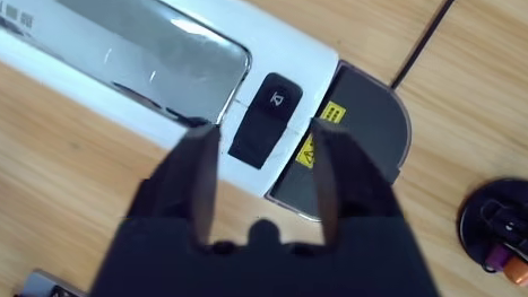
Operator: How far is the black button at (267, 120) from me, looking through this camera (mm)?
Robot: The camera sees the black button at (267, 120) at a depth of 166 millimeters.
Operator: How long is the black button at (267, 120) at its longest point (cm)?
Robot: The length of the black button at (267, 120) is about 4.7 centimeters.
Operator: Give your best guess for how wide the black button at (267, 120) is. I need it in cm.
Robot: The span of the black button at (267, 120) from edge to edge is 2.1 centimeters.
